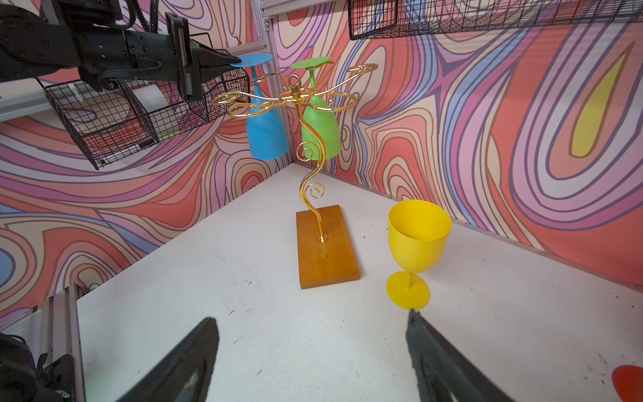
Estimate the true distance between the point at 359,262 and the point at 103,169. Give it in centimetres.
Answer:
approx 64.0 centimetres
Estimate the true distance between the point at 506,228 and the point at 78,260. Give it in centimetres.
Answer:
approx 101.6 centimetres
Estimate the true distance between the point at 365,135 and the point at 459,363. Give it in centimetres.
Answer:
approx 63.5 centimetres
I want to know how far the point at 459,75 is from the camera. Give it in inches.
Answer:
17.3 inches, roughly.
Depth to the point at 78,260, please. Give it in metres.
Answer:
The camera is 0.560 metres from the point at 78,260.
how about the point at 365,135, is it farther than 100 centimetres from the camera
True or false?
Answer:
false
